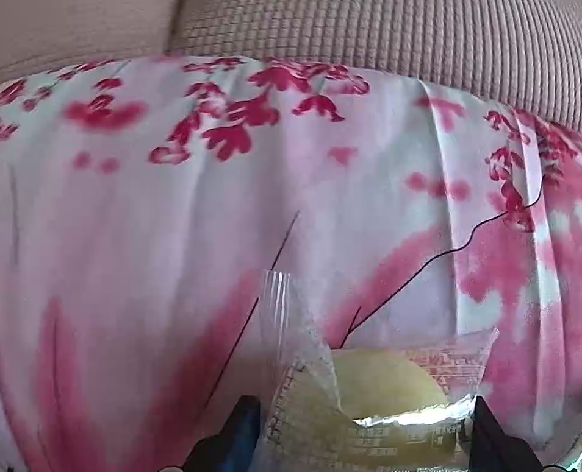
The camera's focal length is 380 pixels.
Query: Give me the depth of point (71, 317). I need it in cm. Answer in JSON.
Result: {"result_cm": 13}
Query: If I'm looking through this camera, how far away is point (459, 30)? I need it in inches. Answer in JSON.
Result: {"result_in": 8}
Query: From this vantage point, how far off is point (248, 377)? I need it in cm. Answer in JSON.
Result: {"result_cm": 13}
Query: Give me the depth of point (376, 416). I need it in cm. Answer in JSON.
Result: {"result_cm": 8}
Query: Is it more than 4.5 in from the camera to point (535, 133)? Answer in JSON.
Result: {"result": true}
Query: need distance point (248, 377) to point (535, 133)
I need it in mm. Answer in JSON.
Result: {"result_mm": 205}
